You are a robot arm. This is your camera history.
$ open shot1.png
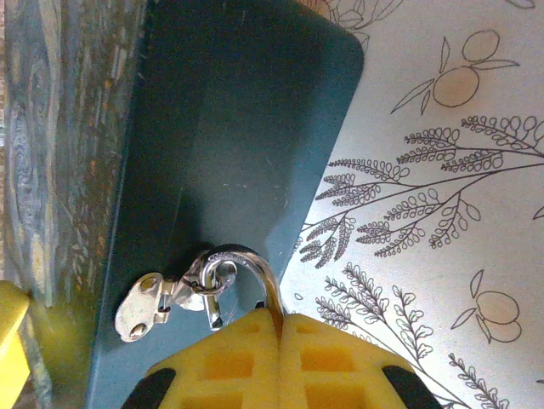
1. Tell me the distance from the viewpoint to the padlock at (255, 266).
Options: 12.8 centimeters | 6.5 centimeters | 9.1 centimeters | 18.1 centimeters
9.1 centimeters
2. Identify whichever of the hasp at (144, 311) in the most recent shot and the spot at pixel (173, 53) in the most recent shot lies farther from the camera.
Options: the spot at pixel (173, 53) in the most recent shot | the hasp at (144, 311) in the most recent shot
the hasp at (144, 311) in the most recent shot
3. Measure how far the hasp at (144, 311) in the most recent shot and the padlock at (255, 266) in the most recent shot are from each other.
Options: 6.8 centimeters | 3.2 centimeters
3.2 centimeters
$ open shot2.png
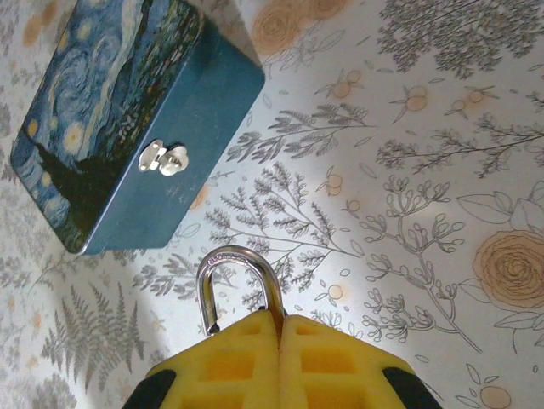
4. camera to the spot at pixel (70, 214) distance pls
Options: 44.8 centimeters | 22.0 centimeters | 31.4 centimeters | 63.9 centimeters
22.0 centimeters
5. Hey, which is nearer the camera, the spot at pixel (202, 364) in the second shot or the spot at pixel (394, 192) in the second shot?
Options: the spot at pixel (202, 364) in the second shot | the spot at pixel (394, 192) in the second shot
the spot at pixel (202, 364) in the second shot
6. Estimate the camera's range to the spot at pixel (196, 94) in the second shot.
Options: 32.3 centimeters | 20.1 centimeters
20.1 centimeters
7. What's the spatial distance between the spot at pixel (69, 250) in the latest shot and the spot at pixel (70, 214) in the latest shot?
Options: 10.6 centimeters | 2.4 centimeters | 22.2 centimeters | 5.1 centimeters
2.4 centimeters
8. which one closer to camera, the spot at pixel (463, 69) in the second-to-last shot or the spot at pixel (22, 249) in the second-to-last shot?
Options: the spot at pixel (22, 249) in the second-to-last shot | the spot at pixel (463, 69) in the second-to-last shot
the spot at pixel (463, 69) in the second-to-last shot
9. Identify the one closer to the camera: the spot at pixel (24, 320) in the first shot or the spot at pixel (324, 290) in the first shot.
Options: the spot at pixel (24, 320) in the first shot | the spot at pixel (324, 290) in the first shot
the spot at pixel (324, 290) in the first shot
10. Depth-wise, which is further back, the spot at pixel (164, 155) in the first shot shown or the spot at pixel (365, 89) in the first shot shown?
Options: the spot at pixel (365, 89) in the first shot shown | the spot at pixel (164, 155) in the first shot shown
the spot at pixel (365, 89) in the first shot shown
